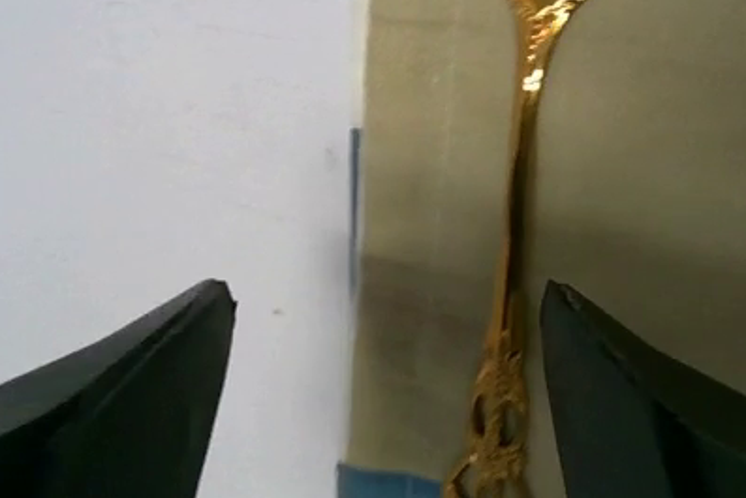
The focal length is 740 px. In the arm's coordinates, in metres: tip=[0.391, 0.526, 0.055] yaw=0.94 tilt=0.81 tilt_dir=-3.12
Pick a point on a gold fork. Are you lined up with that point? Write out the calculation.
Gold fork: pixel (513, 226)
Going straight down, the gripper lands at: (455, 264)
Offset right in the image ≈ 0.016 m
Offset up in the image ≈ 0.013 m
Image right, in the arm's axes = (cos(yaw), sin(yaw)) = (cos(0.94), sin(0.94)) = (0.590, 0.808)
Image up, in the arm's axes = (-sin(yaw), cos(yaw)) = (-0.808, 0.590)
Move = offset right × image right + offset up × image up = 0.016 × (0.590, 0.808) + 0.013 × (-0.808, 0.590) = (-0.001, 0.021) m
Goal = tip + move = (0.391, 0.526) + (-0.001, 0.021) = (0.390, 0.547) m
Length of the move = √((-0.001)² + 0.021²) = 0.021 m
Lined up (within 0.02 m)? 0.021 ≥ 0.02, so no
